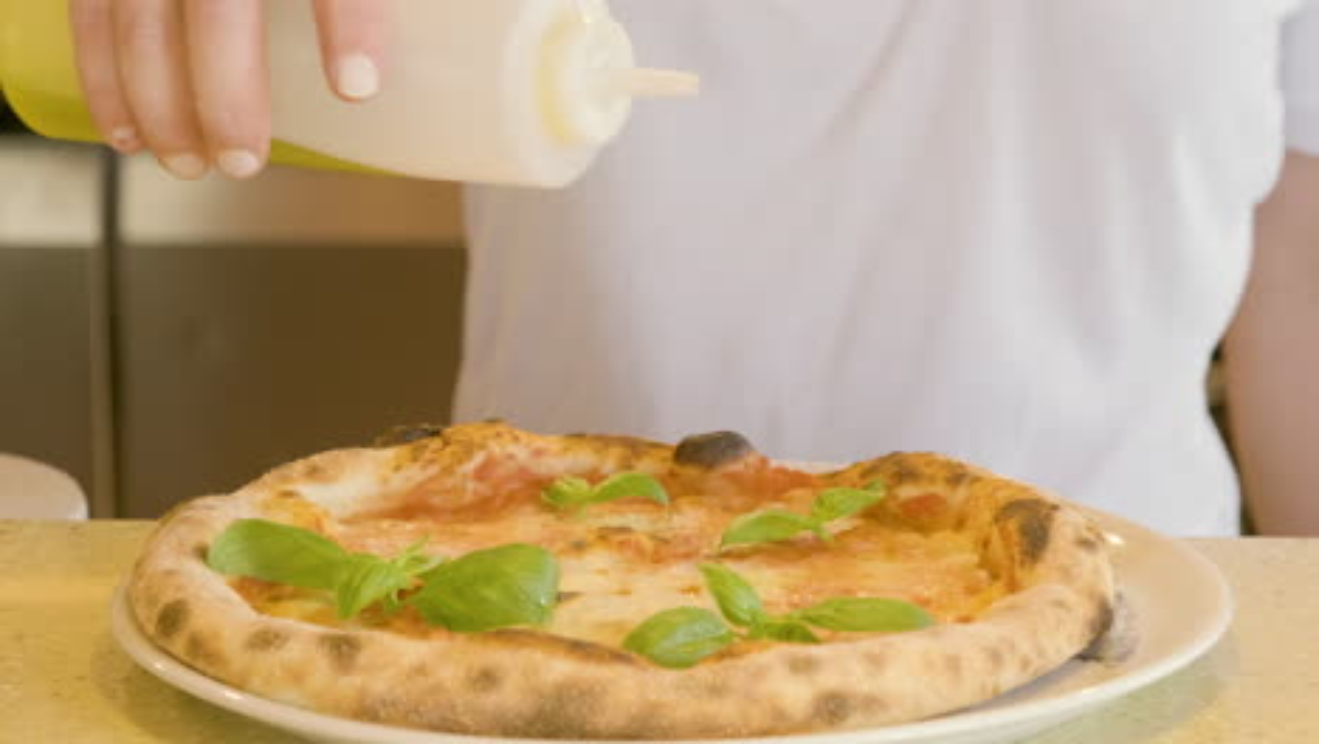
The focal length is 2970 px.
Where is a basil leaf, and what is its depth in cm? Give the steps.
Pixel: (491, 590)
Edge pixels: (412, 604), (556, 579)
Size in pixels = √((556 − 412)² + (604 − 579)²) = 146 px
Physical size ≈ 4.4 cm
Distance from the camera = focal length × physical size ÷ size in pixels = 2970 × 4.4 ÷ 146 = 89.5 cm
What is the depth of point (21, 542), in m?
1.11
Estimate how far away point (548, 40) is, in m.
1.02
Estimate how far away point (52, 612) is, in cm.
102.1
